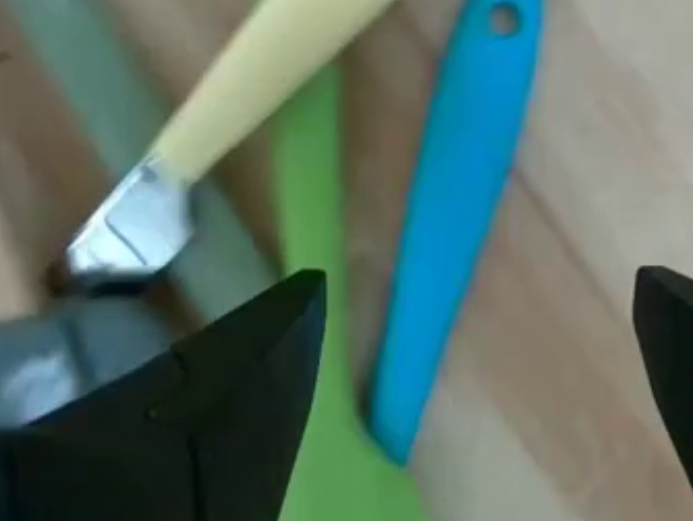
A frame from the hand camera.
Is the blue handle at x=451, y=196 within 0.02 meters of the axis the gripper points along? Answer: yes
Name the horizontal direction in the image that the green handle at x=299, y=113 should be moved to align with the gripper. Answer: right
Considering only the image's vertical axis, to reach the green handle at x=299, y=113, which way does the blue handle at x=451, y=196 need to move? Answer: up
Does forward motion of 0.01 meters put the gripper's fingertips on the near side of the point level with the blue handle at x=451, y=196? Answer: yes
